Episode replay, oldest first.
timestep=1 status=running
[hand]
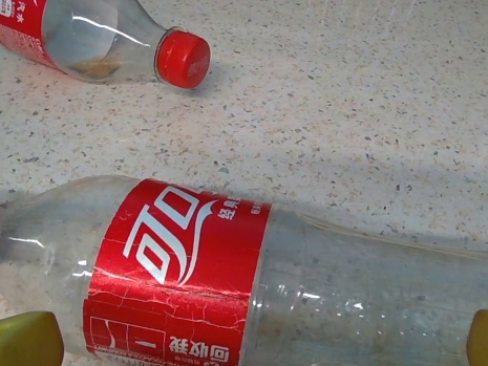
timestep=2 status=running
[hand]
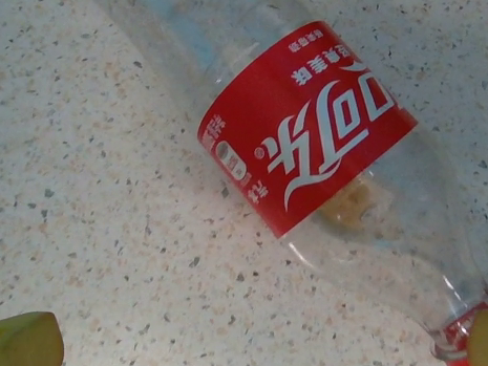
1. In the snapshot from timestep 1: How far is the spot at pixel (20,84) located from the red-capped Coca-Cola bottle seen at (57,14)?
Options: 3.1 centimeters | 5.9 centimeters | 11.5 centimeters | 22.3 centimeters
5.9 centimeters
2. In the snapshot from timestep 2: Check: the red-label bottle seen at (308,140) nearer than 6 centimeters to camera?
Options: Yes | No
No
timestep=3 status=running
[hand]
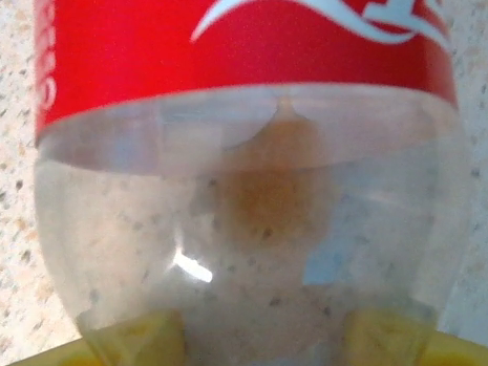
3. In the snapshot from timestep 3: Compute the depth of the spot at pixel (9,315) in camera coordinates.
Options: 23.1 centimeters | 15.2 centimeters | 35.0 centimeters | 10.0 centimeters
10.0 centimeters
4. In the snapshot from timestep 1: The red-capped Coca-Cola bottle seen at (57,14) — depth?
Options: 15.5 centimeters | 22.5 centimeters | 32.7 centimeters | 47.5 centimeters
22.5 centimeters
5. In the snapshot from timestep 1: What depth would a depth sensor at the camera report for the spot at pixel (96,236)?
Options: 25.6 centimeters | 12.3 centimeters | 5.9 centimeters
12.3 centimeters
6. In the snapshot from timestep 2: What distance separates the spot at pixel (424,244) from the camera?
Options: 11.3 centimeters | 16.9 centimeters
16.9 centimeters
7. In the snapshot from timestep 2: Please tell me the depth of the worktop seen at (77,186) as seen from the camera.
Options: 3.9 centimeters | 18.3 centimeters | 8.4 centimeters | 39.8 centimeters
18.3 centimeters
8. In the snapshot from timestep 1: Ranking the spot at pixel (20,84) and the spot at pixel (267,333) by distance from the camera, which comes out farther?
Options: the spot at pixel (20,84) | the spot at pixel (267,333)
the spot at pixel (20,84)
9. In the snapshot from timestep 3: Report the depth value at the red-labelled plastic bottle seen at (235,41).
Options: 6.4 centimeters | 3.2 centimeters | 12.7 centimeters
6.4 centimeters
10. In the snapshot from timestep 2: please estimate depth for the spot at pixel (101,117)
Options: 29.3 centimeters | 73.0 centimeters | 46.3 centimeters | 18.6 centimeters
18.6 centimeters
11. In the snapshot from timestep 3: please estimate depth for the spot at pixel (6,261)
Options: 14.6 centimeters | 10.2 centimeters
10.2 centimeters
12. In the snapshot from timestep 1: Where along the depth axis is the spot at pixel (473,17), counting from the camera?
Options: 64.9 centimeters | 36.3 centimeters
36.3 centimeters
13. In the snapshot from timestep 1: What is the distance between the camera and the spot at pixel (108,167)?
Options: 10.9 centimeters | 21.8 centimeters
21.8 centimeters
